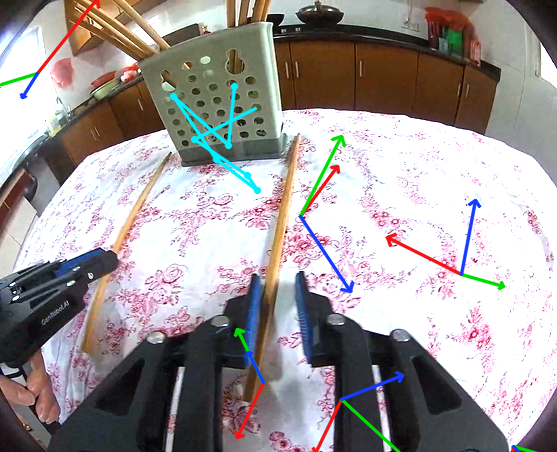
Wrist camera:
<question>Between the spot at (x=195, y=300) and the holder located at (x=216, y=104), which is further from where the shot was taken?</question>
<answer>holder located at (x=216, y=104)</answer>
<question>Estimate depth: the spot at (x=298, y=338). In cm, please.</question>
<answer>10.8</answer>
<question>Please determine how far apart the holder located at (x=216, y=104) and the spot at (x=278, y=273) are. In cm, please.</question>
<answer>16.3</answer>
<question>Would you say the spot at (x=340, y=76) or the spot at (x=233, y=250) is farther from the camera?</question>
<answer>spot at (x=340, y=76)</answer>
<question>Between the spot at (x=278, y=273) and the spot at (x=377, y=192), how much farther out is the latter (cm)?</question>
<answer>3.7</answer>
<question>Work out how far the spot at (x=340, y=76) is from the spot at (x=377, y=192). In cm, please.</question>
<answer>122.6</answer>
